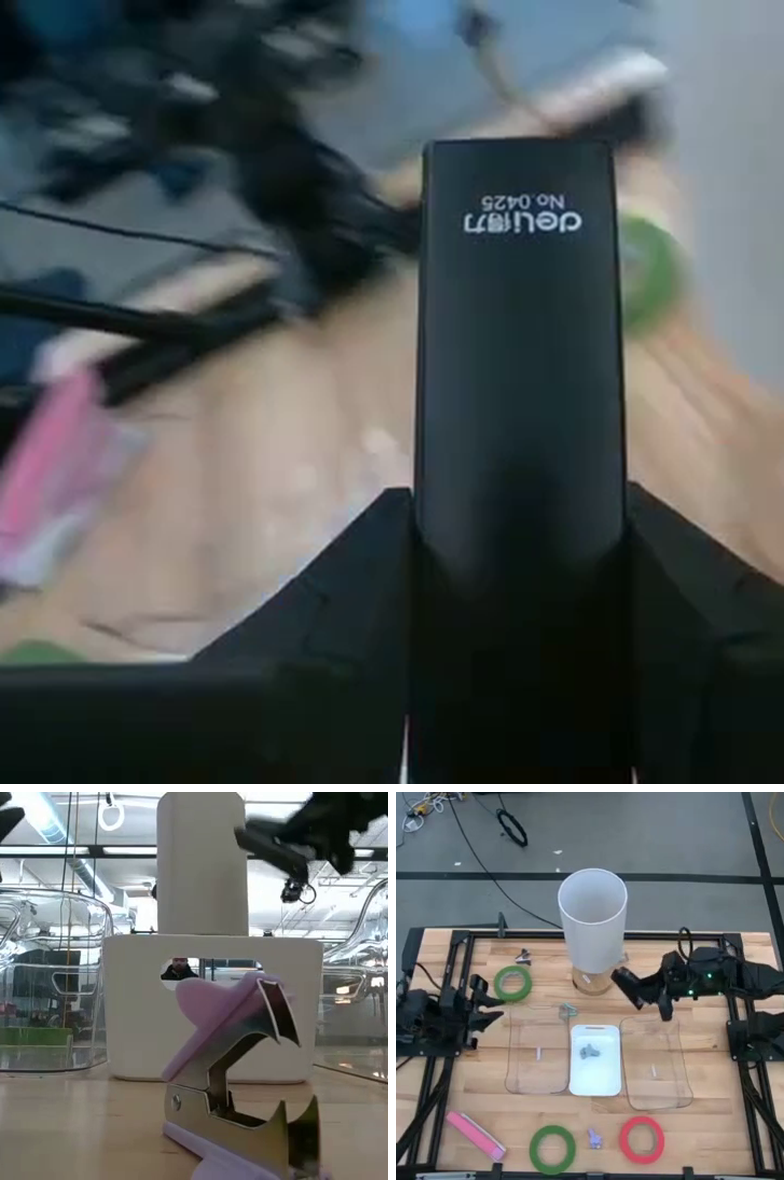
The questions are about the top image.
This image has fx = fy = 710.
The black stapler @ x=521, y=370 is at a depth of 9.4cm.
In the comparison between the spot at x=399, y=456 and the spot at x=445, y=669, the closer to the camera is the spot at x=445, y=669.
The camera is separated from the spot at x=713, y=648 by 6.0cm.
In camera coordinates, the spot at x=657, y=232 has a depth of 50.9cm.
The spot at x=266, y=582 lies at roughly 46.7cm from the camera.
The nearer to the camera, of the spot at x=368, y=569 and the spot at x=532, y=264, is the spot at x=368, y=569.
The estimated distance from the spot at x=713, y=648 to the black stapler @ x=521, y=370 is 4.4cm.
